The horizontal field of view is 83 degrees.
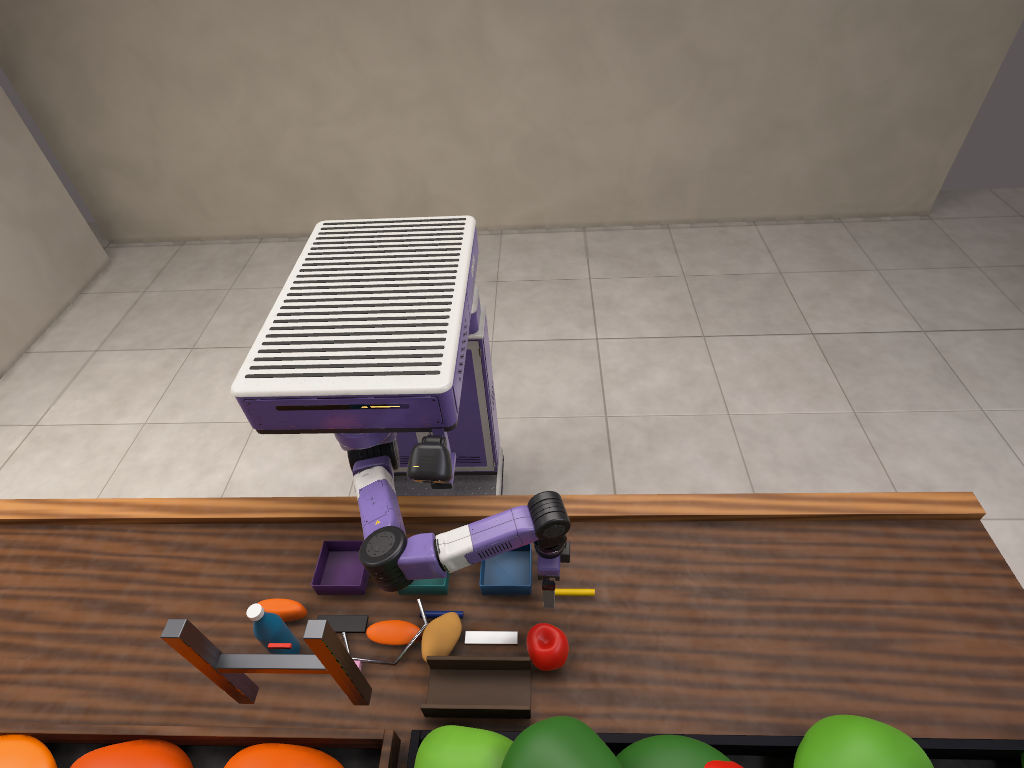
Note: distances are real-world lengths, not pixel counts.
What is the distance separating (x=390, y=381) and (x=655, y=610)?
2.611ft

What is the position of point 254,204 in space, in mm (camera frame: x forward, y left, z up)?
(4149, 1847, 1287)

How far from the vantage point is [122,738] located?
1153mm

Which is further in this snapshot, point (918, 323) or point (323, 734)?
point (918, 323)

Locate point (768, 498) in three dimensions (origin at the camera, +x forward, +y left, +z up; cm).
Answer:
(148.7, -65.9, -29.4)

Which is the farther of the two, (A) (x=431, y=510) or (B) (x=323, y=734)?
(A) (x=431, y=510)

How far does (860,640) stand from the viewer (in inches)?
49.47

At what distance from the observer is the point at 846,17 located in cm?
324.2

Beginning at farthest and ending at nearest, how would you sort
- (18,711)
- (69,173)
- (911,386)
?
(69,173), (911,386), (18,711)

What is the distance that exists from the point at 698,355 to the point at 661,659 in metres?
2.175

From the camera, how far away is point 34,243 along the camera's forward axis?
11.785ft

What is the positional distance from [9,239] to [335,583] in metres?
3.509

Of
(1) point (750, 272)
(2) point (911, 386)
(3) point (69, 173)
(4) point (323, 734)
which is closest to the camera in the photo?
(4) point (323, 734)

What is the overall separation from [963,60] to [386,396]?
4.074 meters

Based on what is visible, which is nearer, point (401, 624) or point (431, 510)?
point (401, 624)

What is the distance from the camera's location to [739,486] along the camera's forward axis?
255.4cm

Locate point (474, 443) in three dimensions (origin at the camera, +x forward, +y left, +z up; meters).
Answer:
(2.278, 0.148, -0.234)

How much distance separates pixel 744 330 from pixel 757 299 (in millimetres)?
324

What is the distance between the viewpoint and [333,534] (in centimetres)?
151.7

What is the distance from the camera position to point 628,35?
10.939 feet

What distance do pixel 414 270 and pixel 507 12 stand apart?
2485 mm

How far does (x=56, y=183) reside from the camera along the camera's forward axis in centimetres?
376.3

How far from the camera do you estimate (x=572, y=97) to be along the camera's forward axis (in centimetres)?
358.0
